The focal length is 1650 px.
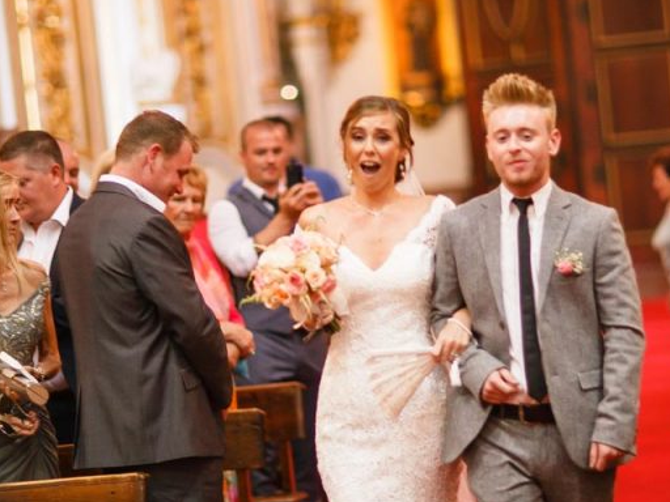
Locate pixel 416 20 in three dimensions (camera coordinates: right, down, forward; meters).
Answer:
(1.08, -3.05, 21.88)

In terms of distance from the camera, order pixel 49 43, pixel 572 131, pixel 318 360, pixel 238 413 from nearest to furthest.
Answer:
1. pixel 238 413
2. pixel 318 360
3. pixel 49 43
4. pixel 572 131

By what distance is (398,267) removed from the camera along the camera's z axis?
5.37 meters

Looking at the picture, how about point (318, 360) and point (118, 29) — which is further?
point (118, 29)

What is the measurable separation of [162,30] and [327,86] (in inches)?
300

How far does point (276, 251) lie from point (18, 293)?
1.01 metres

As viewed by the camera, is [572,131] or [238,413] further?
[572,131]

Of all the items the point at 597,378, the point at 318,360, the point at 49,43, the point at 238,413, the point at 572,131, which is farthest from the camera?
the point at 572,131

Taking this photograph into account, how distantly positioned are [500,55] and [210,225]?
1167 centimetres

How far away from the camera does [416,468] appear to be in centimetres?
520

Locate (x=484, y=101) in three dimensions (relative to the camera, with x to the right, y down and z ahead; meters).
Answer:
(0.47, -0.47, 5.19)

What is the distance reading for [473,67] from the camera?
19.5m

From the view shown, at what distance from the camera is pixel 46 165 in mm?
6782

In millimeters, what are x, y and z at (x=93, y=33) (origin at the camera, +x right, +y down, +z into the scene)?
(-1914, -1727, 13158)

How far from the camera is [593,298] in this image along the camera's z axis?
4.92 m

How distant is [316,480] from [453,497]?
9.73 feet

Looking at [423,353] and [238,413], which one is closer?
[423,353]

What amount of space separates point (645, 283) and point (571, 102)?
223cm

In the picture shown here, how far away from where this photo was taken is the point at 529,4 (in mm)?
19171

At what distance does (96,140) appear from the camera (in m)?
13.0

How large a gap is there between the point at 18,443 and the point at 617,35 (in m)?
14.2

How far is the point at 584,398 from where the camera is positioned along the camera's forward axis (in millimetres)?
4811

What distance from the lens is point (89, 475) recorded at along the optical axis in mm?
5463
